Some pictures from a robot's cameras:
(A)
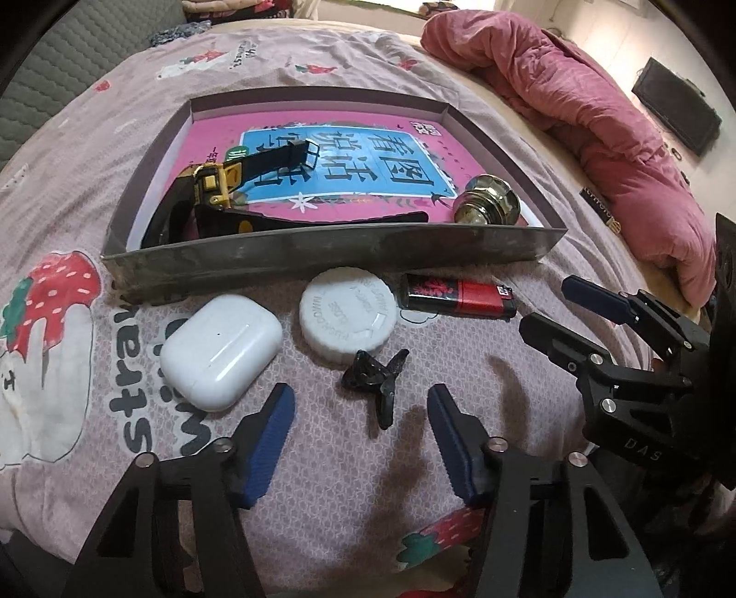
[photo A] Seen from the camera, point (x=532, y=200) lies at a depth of twenty centimetres.
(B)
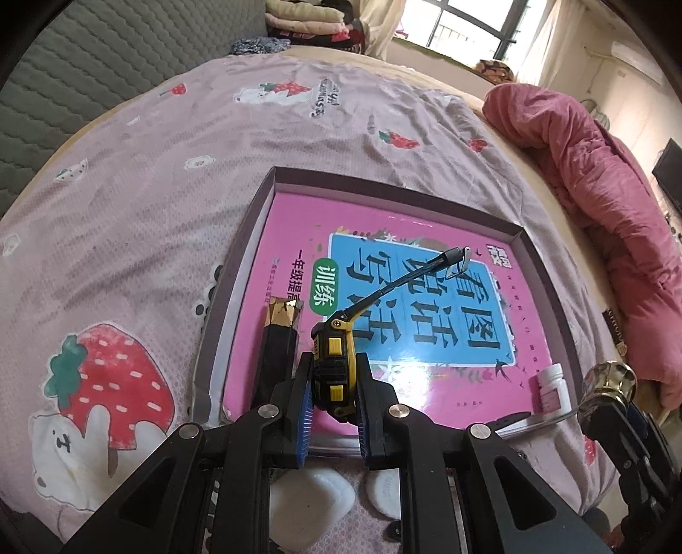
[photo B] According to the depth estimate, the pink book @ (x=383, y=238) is twenty-four centimetres from the camera.
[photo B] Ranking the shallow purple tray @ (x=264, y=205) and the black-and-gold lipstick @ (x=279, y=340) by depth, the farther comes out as the shallow purple tray.
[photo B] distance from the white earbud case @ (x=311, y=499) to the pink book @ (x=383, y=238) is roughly twenty-one centimetres
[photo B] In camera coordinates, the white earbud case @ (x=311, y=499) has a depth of eleven centimetres.
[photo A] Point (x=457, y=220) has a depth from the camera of seventeen centimetres.
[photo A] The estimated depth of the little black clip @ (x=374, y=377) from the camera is thirteen centimetres.
